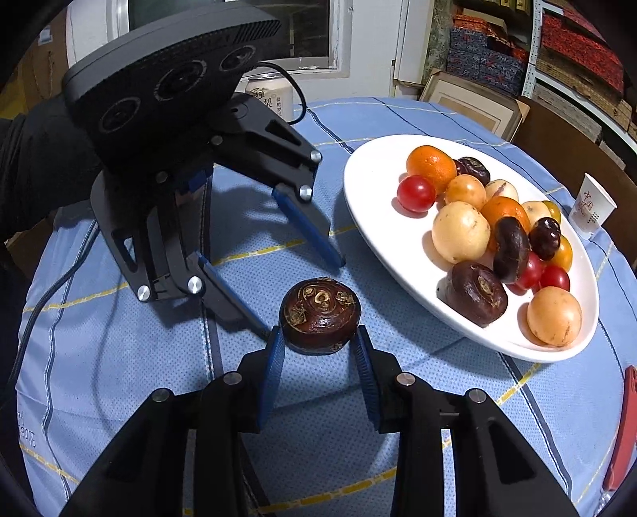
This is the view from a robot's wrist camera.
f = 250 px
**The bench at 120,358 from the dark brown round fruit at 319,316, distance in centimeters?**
14.0

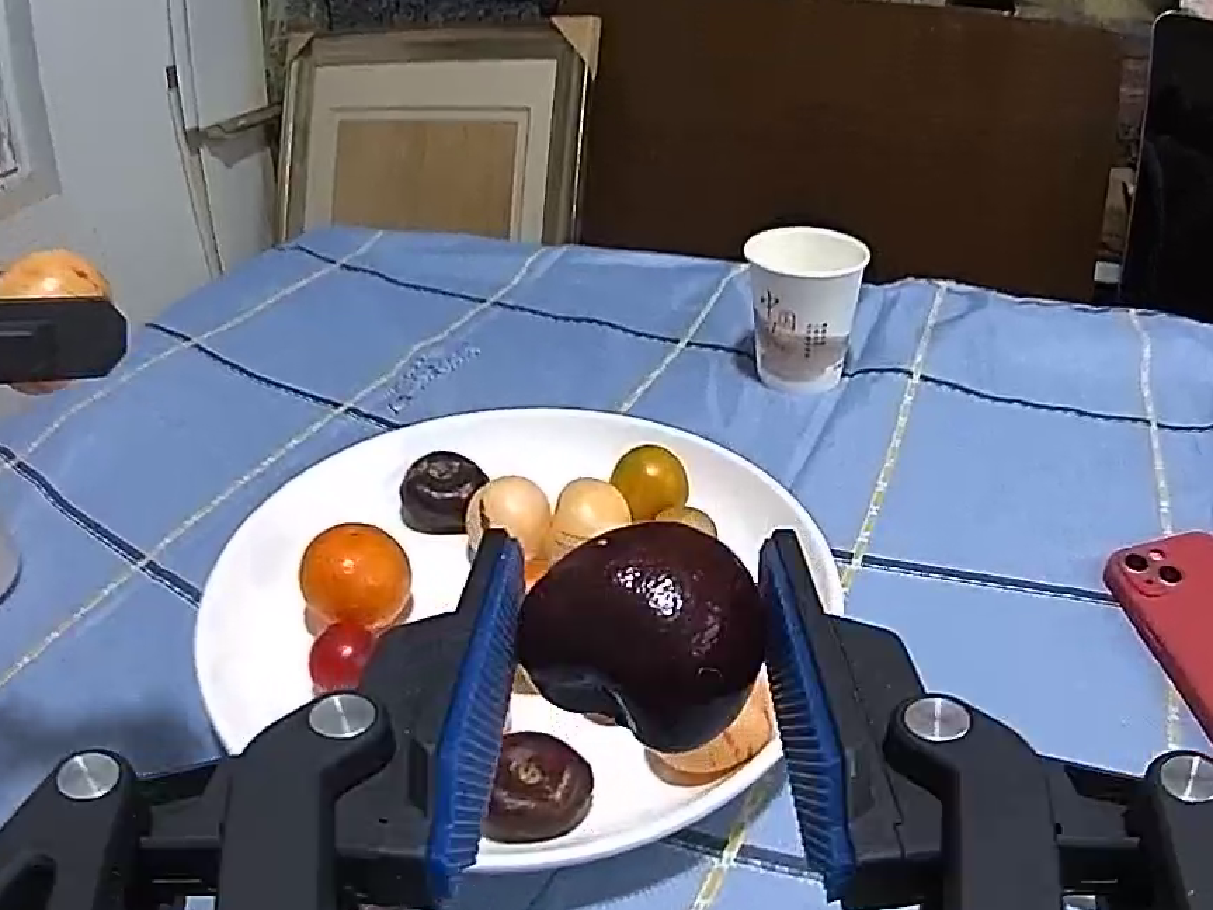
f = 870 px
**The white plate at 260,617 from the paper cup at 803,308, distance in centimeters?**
32.8

